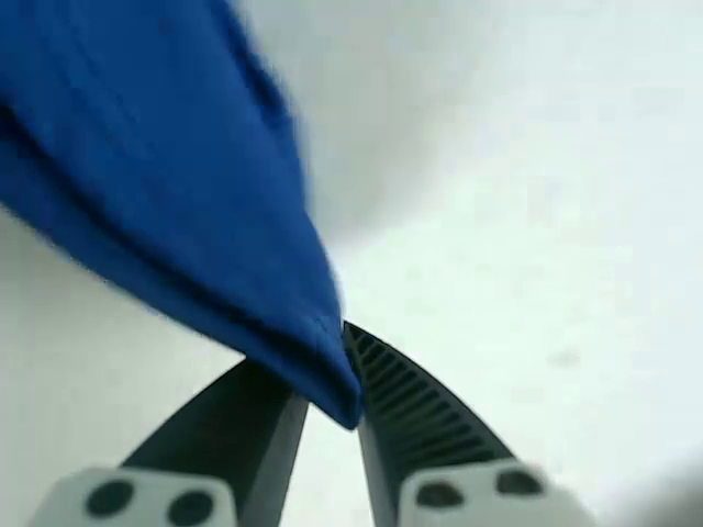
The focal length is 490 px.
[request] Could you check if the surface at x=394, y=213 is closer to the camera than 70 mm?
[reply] Nope
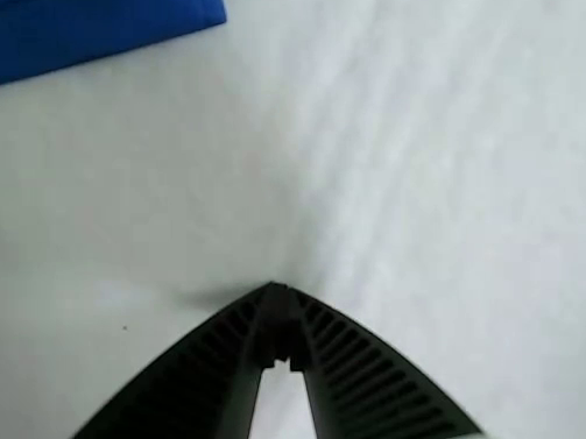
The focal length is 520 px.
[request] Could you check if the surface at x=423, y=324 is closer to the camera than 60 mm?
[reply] Nope
